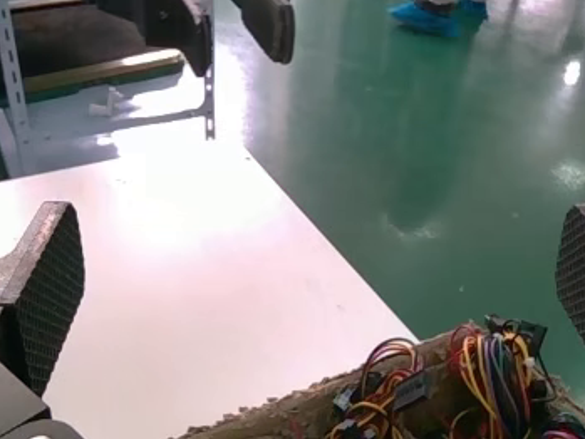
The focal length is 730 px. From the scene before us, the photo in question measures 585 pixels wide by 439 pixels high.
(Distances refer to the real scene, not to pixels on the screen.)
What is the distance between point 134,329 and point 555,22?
2.91 metres

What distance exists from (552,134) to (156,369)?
1.98 metres

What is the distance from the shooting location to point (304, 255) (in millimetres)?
888

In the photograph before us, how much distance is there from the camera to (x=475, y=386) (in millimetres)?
408

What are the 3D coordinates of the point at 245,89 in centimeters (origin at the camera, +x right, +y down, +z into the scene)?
(-16.9, -46.4, 258.4)

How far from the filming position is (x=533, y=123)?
96.52 inches

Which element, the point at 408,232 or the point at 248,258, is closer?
the point at 248,258

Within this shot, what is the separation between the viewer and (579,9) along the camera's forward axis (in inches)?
131.70

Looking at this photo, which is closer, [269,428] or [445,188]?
[269,428]

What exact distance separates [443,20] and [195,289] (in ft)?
8.53

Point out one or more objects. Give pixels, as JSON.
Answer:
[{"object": "bundles", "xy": [443, 414]}]

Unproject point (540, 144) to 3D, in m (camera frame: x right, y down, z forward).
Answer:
(0.790, -0.240, 2.346)

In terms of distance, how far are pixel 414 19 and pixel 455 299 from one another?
5.712ft

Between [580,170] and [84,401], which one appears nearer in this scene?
[84,401]

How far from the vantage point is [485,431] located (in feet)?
1.40

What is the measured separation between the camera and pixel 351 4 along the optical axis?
3307 mm

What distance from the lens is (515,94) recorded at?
261.5 centimetres

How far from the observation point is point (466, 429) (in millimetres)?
450
